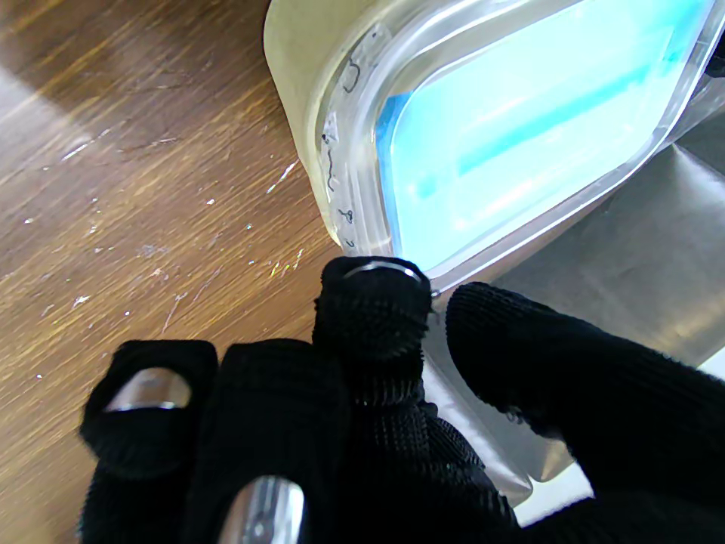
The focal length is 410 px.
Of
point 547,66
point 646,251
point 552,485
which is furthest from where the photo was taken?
point 646,251

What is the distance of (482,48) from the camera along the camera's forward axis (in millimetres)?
105

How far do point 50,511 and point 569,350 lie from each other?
1.477 ft

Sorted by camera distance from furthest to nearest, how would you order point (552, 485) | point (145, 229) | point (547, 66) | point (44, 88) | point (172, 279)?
point (552, 485), point (172, 279), point (145, 229), point (547, 66), point (44, 88)

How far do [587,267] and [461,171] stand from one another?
417 millimetres

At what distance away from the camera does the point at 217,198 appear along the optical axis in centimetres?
17.2

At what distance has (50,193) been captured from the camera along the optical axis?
0.410 ft

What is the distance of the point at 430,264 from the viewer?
15.3cm

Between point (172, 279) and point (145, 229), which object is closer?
point (145, 229)

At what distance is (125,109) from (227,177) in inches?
2.00

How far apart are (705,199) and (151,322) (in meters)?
0.592

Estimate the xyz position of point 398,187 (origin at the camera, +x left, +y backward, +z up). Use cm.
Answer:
(-1.0, -11.8, 2.4)

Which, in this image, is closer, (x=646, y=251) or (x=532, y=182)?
(x=532, y=182)

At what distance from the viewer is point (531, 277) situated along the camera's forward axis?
0.487 m

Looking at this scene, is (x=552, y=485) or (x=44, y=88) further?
(x=552, y=485)

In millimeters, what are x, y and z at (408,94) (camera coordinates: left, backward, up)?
(-11, -99, 42)

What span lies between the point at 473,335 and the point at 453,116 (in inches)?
2.33

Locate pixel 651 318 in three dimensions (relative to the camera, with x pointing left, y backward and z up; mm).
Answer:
(-295, -454, -48)

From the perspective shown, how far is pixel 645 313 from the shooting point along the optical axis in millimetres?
456

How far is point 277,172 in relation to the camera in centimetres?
18.1

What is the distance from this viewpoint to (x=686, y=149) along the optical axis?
0.549 metres

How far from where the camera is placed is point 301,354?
0.206 ft

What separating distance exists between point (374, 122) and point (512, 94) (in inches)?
2.10
